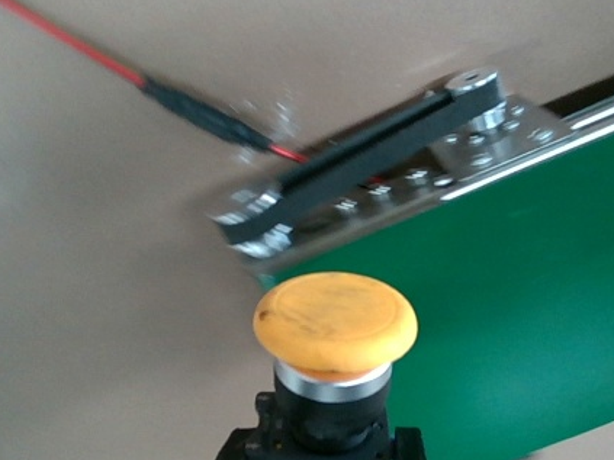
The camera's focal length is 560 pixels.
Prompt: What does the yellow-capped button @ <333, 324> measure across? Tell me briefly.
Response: 38 millimeters or so.

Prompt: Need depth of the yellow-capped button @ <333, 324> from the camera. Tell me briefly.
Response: Its depth is about 128 millimeters.

